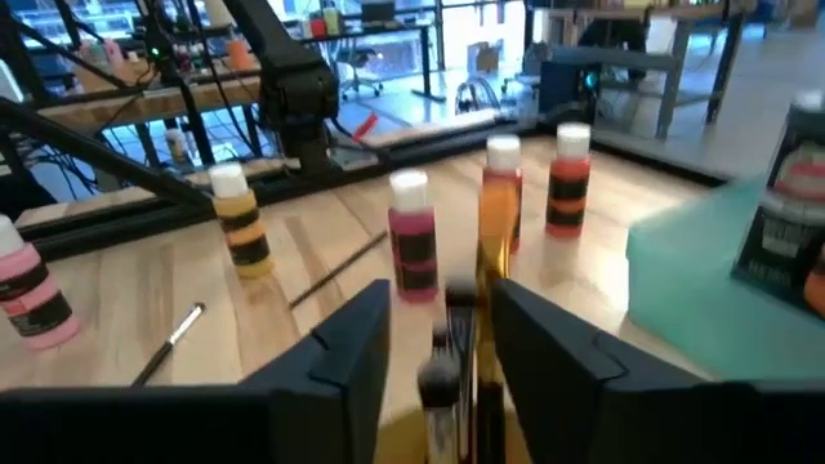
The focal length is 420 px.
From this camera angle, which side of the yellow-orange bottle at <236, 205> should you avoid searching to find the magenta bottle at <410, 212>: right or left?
Left
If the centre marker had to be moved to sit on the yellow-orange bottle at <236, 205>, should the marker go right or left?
Left
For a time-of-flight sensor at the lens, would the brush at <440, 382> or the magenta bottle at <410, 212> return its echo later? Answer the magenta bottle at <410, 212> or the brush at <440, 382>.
The magenta bottle
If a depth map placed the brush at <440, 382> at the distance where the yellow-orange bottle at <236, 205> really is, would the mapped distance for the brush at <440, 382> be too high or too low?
Too high
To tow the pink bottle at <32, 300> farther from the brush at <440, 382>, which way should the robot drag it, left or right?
Left
